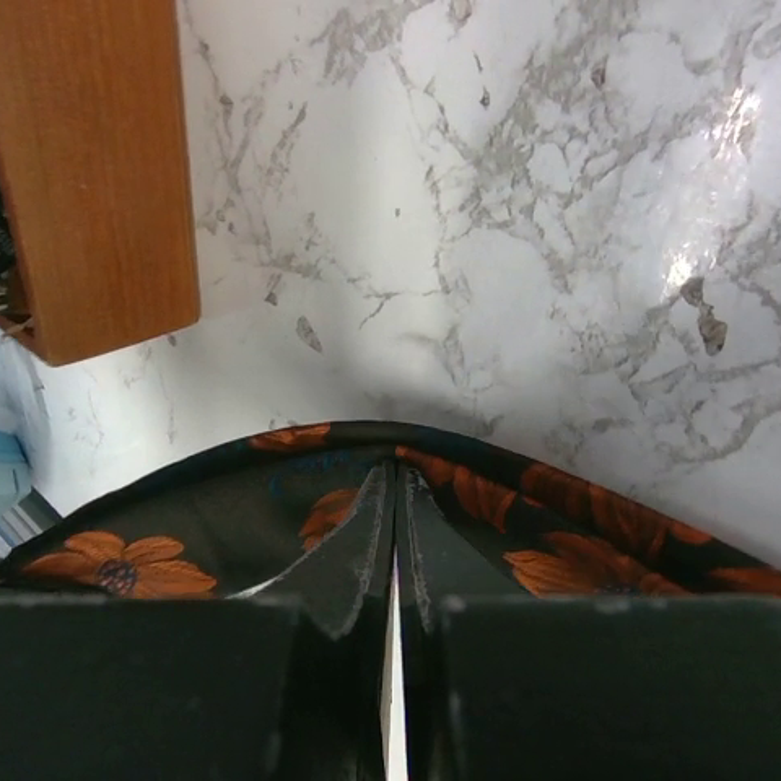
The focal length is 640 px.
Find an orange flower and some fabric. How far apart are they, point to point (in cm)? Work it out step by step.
Orange flower: at (142, 570), depth ≈ 14.5 cm
Fabric: at (222, 521), depth ≈ 14.9 cm
Difference across the image ≈ 2.0 cm
Depth difference = 14.9 − 14.5 = 0.4 cm
Distance = √(difference across the image² + depth difference²) = √(2.0² + 0.4²) = 2.0 cm
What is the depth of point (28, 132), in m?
0.14
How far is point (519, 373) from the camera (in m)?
0.13
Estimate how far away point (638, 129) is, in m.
0.10
